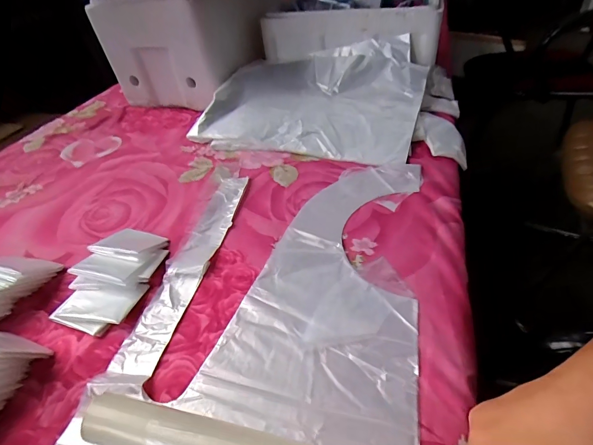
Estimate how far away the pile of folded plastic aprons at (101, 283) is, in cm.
44.1
